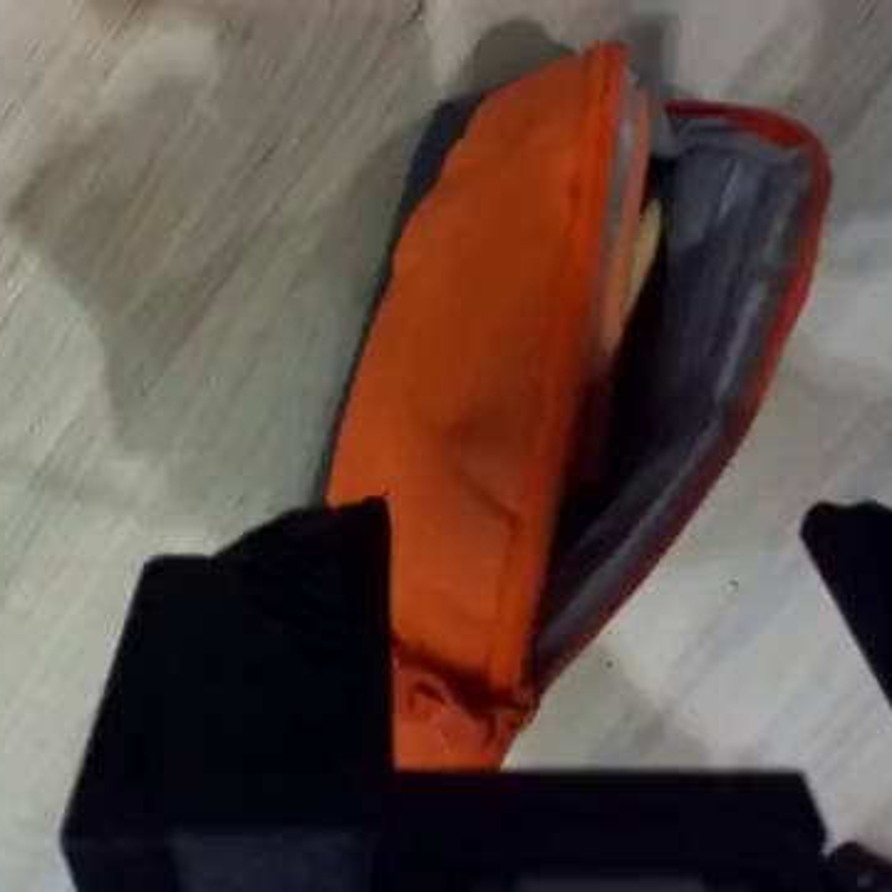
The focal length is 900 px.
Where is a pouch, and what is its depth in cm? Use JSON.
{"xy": [553, 400], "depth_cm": 19.9}
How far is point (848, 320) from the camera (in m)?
0.32
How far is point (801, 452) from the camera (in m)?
0.34
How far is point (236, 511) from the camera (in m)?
0.30
